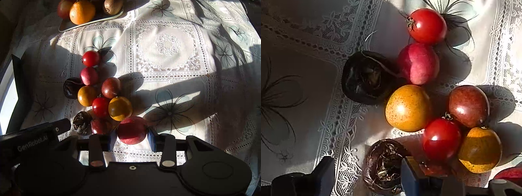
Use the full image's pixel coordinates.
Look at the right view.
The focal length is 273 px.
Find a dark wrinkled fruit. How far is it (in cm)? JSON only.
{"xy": [385, 171], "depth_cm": 18.8}
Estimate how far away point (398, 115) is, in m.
0.200
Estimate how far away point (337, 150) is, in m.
0.204
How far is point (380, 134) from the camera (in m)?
0.218
